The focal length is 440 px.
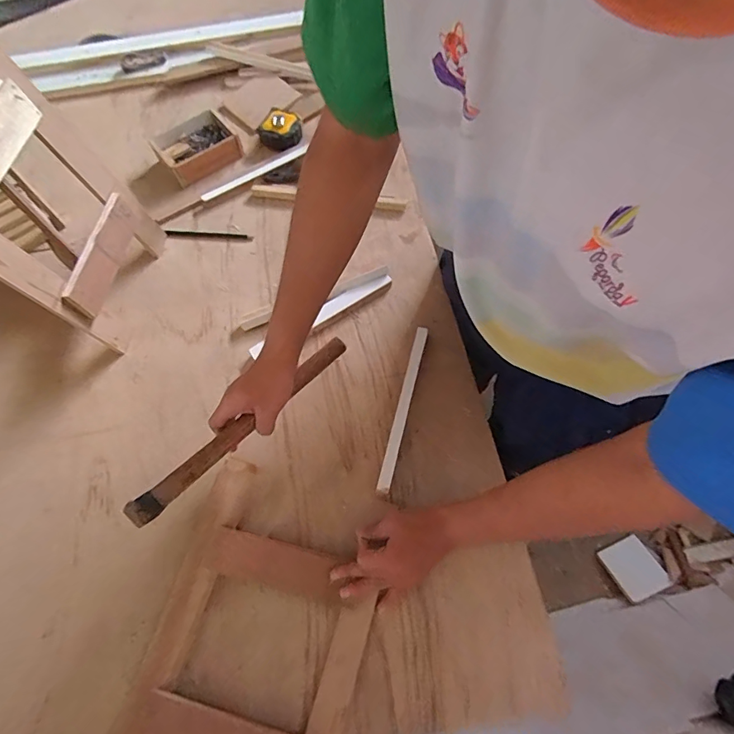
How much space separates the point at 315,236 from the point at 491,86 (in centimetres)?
25.8

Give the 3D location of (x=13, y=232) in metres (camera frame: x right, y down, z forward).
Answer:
(-0.542, -0.206, 0.675)

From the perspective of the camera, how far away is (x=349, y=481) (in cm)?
60.8

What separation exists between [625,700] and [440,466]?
78.3cm

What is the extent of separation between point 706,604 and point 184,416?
1.238 m

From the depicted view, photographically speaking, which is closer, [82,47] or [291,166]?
[291,166]

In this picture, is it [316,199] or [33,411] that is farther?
[33,411]

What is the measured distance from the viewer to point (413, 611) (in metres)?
0.534

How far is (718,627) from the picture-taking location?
3.214 ft

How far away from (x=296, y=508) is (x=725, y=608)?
107.4 centimetres

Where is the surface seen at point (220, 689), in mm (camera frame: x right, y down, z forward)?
(-169, 373, 510)

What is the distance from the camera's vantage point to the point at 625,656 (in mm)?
1009

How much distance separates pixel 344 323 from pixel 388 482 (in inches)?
10.11

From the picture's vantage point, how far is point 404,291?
72.5 cm

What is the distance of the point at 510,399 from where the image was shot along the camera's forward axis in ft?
2.066

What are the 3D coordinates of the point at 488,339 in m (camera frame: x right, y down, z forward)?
(0.135, -0.031, 0.490)

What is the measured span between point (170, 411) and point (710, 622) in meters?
1.235

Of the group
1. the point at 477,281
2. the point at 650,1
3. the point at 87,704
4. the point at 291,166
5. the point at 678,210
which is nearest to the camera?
the point at 650,1

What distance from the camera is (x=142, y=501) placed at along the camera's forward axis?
461 mm

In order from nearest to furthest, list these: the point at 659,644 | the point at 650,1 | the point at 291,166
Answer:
the point at 650,1
the point at 291,166
the point at 659,644

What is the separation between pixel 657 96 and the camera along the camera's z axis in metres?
0.174

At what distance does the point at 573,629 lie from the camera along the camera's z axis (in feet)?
3.628

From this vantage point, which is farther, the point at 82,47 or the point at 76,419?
the point at 82,47
